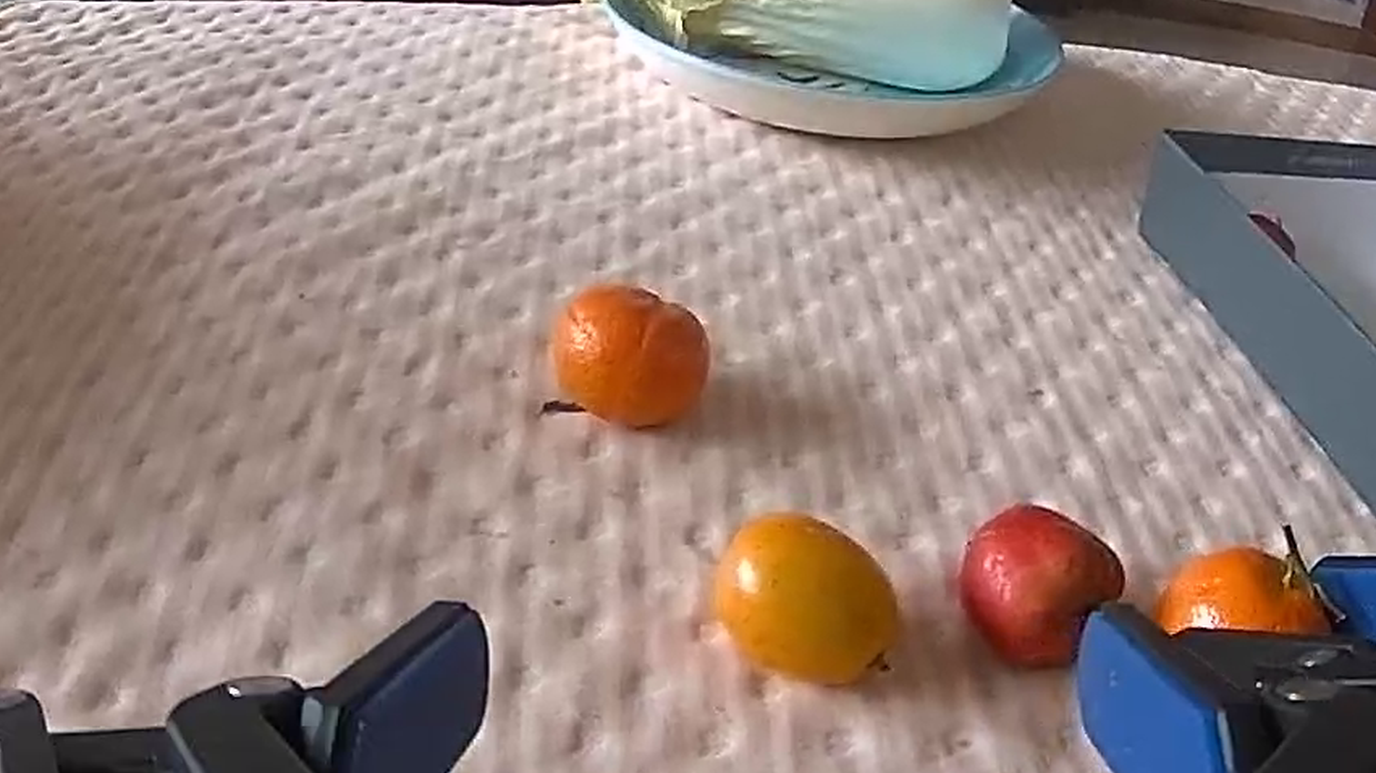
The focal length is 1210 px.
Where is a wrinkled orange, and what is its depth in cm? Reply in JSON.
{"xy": [633, 354], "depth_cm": 29.9}
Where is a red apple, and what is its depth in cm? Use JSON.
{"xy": [1037, 573], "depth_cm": 25.0}
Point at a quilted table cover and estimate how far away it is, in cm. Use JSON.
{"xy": [122, 369], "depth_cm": 29.9}
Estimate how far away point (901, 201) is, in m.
0.445
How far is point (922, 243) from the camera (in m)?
0.420
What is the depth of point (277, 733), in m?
0.091
